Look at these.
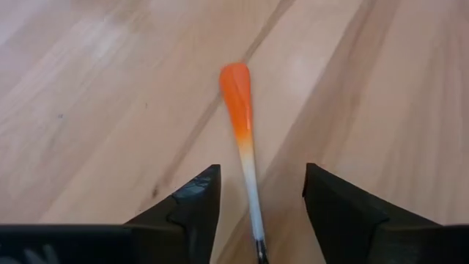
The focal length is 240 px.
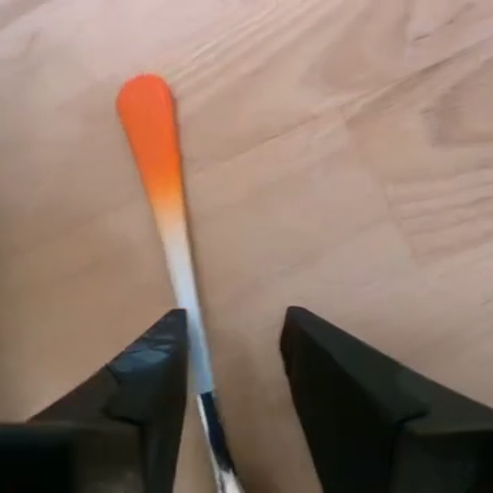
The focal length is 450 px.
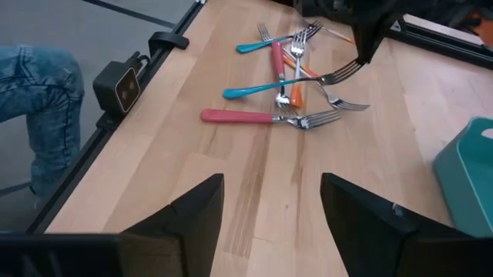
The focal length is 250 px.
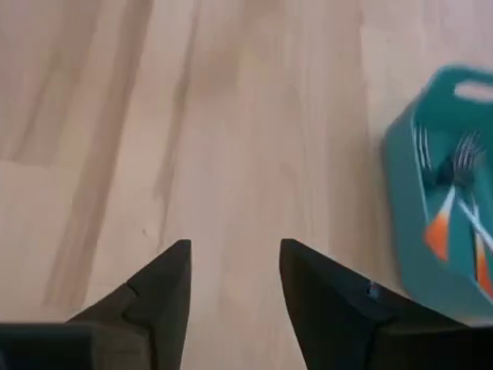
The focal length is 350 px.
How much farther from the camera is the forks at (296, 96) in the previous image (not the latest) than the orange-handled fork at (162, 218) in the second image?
27.3 centimetres
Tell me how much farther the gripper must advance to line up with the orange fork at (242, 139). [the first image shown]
about 1.9 centimetres
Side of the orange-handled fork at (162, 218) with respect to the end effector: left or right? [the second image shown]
left
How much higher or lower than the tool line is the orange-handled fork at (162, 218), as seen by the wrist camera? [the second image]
2.3 centimetres up
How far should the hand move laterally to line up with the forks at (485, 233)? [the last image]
23.9 centimetres to the right
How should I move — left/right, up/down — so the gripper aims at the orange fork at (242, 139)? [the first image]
0.7 centimetres to the left; 1.1 centimetres up
